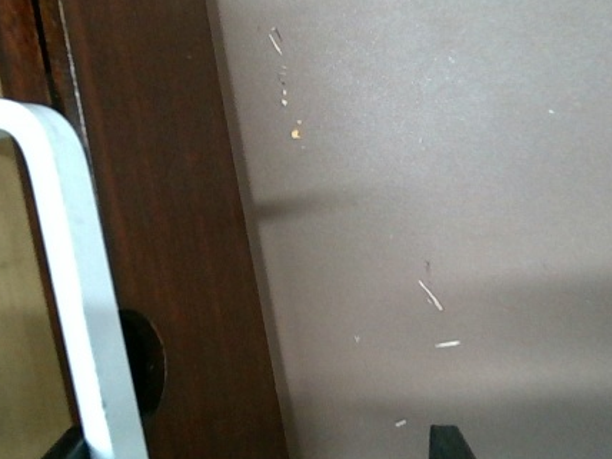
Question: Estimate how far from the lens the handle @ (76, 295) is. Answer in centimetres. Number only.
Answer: 13.1

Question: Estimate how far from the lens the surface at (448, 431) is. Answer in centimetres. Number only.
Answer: 14.3

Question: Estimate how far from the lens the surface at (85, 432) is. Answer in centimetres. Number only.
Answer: 13.5

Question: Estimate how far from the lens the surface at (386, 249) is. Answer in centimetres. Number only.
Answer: 26.2

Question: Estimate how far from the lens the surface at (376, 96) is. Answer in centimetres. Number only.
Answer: 25.5

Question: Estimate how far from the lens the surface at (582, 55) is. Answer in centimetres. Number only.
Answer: 22.3

